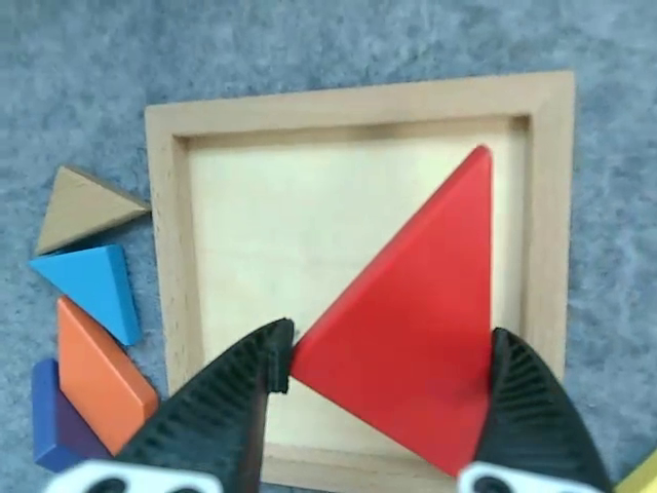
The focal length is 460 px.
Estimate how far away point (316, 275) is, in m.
0.146
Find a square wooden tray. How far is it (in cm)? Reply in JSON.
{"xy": [359, 97], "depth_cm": 12.7}
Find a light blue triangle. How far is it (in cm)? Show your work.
Pixel: (92, 281)
Endpoints: (80, 305), (124, 254)
Size in the image = sqrt((124 - 80)^2 + (305 - 254)^2) = 67 px
True size ≈ 2.4 cm
Depth = focal length * true size / size in the image = 460 * 2.4 / 67 = 16.5 cm
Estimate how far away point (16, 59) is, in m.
0.166
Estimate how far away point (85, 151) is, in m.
0.164
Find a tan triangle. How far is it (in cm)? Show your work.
Pixel: (82, 206)
Endpoints: (68, 166), (94, 234)
Size in the image = sqrt((94 - 68)^2 + (234 - 166)^2) = 73 px
True size ≈ 2.4 cm
Depth = focal length * true size / size in the image = 460 * 2.4 / 73 = 15.1 cm
